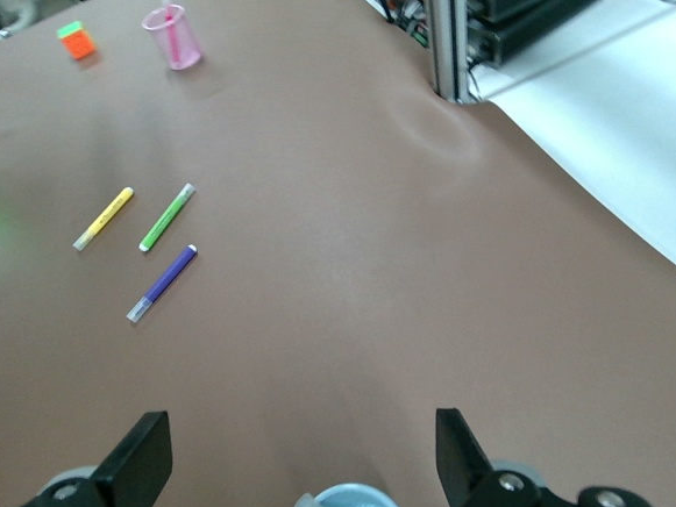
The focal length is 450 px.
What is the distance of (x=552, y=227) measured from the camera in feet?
1.737

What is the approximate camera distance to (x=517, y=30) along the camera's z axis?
2.292 ft

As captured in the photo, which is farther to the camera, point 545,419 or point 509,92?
point 509,92

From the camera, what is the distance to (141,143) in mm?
853

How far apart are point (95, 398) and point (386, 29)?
79.4 centimetres

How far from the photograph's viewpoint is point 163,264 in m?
0.654

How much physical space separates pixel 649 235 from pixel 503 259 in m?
0.160

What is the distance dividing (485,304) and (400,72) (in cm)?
46.2

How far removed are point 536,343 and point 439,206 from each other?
0.213 metres

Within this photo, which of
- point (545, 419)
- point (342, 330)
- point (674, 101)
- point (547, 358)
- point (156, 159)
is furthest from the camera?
point (156, 159)

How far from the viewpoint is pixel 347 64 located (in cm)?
83.1

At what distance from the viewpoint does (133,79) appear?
101.5 centimetres

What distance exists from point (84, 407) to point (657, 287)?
26.16 inches

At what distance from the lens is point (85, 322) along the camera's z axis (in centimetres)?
62.7

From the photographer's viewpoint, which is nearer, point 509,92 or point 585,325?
point 585,325

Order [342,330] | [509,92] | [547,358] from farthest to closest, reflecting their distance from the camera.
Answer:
[509,92] > [342,330] > [547,358]

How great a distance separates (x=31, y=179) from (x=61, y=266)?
29.2 cm

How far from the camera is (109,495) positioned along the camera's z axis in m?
0.111

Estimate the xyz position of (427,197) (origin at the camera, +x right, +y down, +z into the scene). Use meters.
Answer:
(0.119, -0.075, 0.602)

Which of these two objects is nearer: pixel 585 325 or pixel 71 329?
pixel 585 325

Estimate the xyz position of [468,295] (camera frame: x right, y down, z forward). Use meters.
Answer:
(0.146, 0.048, 0.506)

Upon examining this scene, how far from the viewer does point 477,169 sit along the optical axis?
0.607m

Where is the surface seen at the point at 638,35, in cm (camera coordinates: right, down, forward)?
(46.3, -33.6, 69.2)
